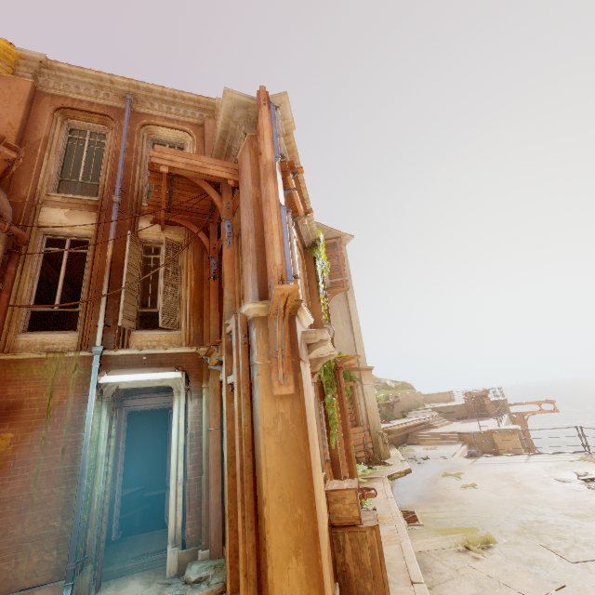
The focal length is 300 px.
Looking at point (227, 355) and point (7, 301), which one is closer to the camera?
point (227, 355)

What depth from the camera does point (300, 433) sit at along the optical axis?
425cm

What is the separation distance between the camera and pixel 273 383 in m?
4.39

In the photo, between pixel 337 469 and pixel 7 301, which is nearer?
pixel 7 301

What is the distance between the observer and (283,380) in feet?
14.5

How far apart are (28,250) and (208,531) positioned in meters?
7.65

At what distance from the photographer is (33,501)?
5520mm

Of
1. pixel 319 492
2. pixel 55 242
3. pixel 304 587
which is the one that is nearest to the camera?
pixel 304 587

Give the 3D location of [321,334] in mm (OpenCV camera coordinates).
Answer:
(421, 652, 5285)

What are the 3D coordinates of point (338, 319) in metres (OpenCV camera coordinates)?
(2.33, 1.23, 16.77)

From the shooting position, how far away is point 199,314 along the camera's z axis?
309 inches

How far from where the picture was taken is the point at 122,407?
28.0ft

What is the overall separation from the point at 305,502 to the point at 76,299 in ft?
42.3

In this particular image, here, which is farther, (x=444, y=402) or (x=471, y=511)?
(x=444, y=402)

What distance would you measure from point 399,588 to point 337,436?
4.69 metres

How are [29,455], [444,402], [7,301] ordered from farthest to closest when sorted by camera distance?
[444,402] → [7,301] → [29,455]

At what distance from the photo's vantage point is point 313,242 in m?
11.5

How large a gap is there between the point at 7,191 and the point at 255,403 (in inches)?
326

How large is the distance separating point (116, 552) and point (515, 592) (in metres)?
7.99

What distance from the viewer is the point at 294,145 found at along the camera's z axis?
7.28 meters

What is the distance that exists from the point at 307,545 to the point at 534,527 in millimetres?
6297

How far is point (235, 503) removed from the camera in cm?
449

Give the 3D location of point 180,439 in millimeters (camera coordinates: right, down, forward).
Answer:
(-2670, 3245, 6809)
